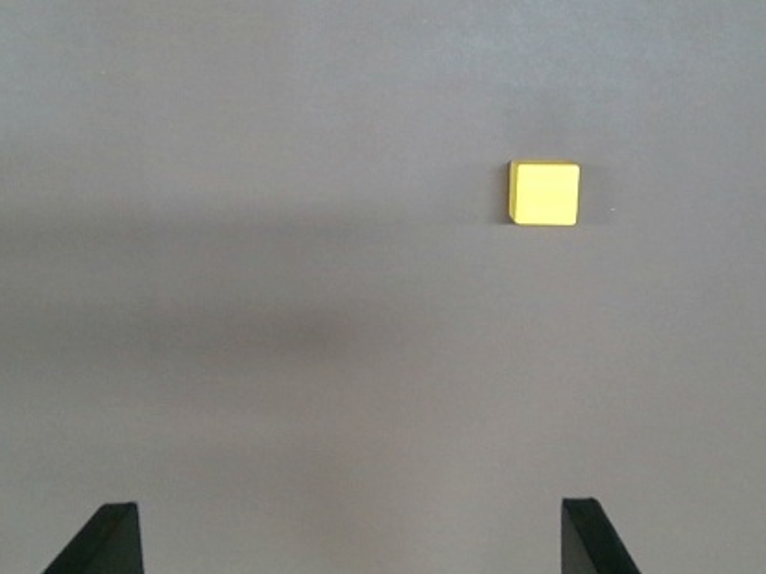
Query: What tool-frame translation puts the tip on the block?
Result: To get to the block: 13.3 cm to the right, 5.7 cm up and 42.5 cm forward.
